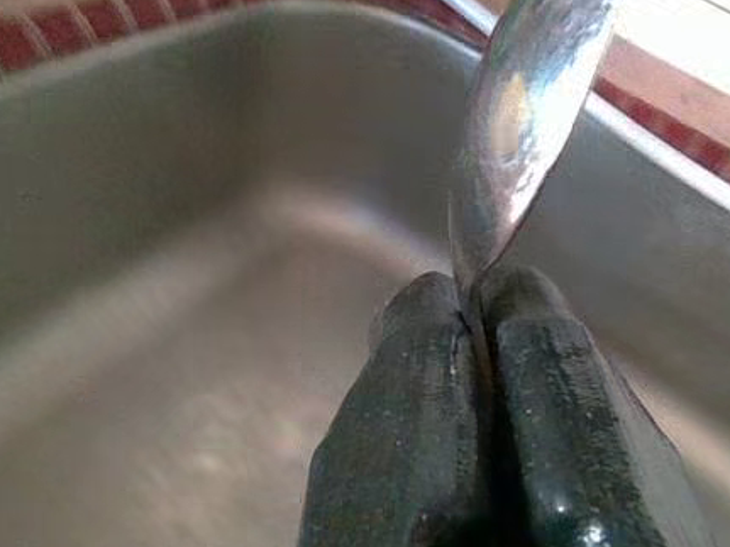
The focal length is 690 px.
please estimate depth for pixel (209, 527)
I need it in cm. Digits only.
30.6
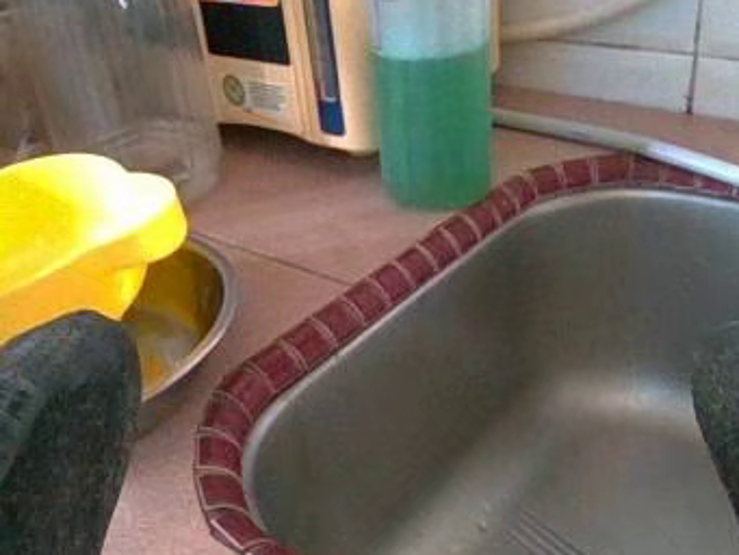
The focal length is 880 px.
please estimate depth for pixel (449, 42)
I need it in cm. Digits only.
42.5
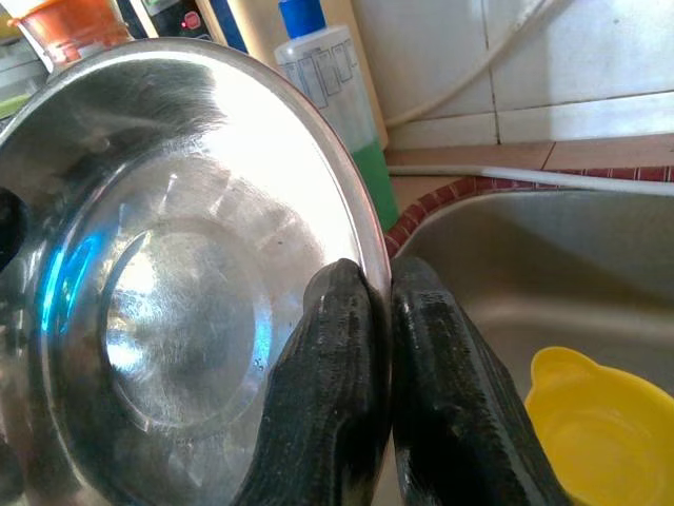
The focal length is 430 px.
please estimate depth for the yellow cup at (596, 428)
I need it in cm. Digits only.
33.6
